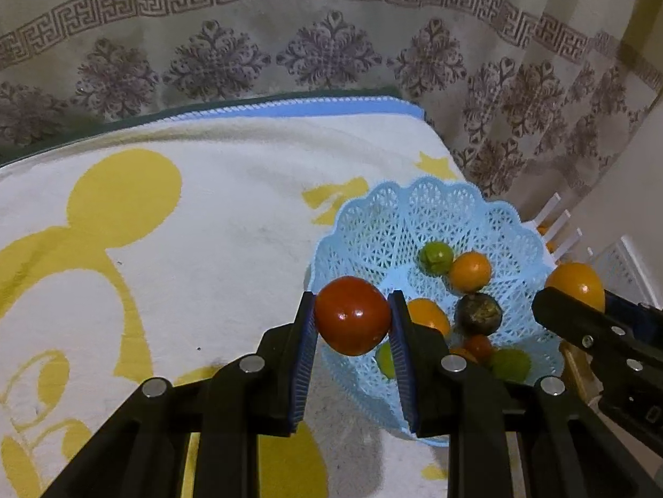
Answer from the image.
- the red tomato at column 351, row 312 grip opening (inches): 1
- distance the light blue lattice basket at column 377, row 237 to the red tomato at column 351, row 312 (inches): 7
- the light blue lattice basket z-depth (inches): 11
